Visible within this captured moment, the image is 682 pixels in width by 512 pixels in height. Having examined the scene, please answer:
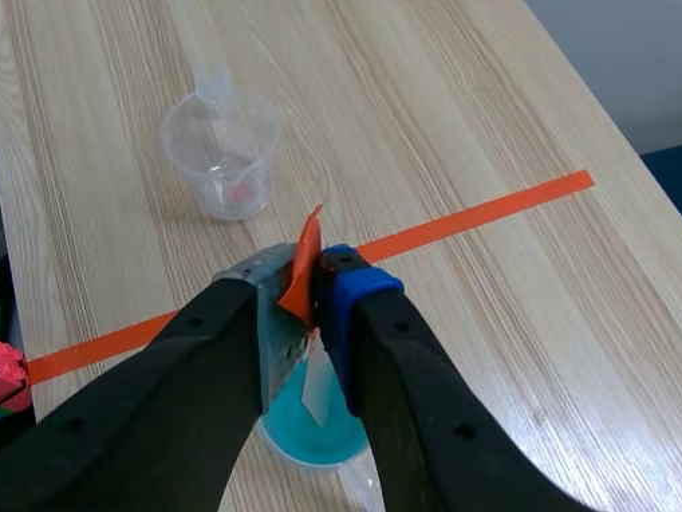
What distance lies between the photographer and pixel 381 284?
0.104 meters

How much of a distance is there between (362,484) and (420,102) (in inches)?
14.58

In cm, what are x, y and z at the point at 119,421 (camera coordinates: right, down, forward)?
(-2.8, 2.1, 6.7)

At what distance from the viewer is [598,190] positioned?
506 mm

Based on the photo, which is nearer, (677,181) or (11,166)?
(11,166)

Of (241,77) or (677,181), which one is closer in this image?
(241,77)

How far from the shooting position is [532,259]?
0.475 metres

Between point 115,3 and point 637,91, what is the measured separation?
1.007 metres

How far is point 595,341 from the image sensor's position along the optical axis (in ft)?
1.460

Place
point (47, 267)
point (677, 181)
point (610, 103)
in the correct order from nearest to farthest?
1. point (47, 267)
2. point (677, 181)
3. point (610, 103)

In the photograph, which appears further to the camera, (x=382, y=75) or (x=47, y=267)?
(x=382, y=75)

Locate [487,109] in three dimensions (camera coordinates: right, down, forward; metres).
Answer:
(0.153, -0.154, 0.542)

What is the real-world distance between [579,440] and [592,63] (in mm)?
887

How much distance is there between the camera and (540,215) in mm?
494

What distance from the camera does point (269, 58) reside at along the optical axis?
0.563m

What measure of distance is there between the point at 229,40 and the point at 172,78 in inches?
3.02

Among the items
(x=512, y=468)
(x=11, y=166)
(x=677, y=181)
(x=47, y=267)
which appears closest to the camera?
(x=512, y=468)

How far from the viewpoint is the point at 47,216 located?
1.586ft

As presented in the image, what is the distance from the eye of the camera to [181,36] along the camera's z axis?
0.572 metres

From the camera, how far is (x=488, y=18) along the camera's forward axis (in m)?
0.595

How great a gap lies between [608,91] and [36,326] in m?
1.129

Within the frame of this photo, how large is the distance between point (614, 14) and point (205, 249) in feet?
2.914

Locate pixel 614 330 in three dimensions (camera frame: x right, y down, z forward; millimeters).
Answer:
(241, 66, 449)
